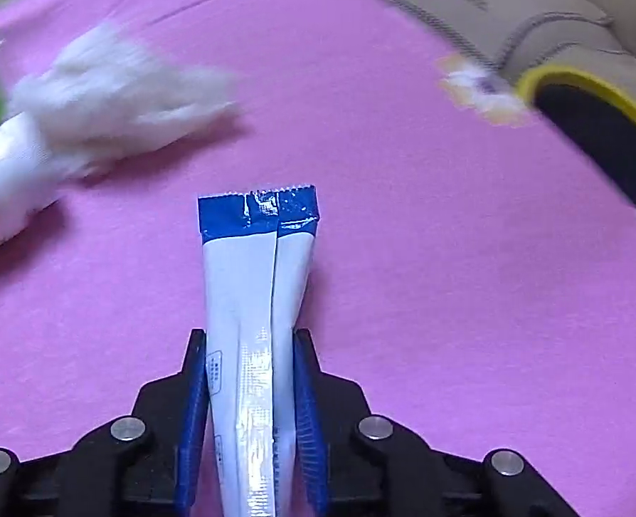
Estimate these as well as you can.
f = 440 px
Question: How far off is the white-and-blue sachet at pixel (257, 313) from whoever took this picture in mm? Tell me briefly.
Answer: It's about 113 millimeters away.

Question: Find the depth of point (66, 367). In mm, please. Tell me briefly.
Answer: 130 millimeters, roughly.

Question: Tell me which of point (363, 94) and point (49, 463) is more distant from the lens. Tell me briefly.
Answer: Farther: point (363, 94)

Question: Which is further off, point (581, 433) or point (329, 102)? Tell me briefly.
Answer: Point (329, 102), I'd say.

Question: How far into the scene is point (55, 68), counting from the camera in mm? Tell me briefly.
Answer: That's 150 millimeters.

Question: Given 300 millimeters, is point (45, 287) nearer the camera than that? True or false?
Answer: True.

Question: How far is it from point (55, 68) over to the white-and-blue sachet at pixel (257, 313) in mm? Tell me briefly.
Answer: It comes to 140 millimeters.

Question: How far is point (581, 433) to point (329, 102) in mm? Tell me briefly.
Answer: Straight line: 191 millimeters.

